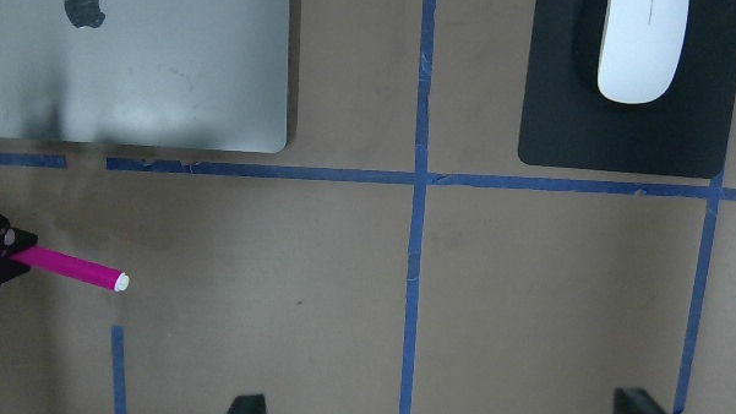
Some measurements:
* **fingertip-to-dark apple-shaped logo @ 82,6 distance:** 16in
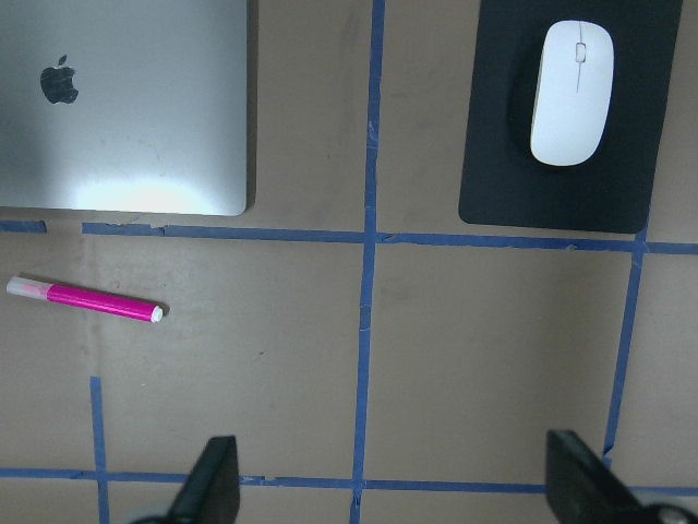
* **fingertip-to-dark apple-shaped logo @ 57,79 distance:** 16in
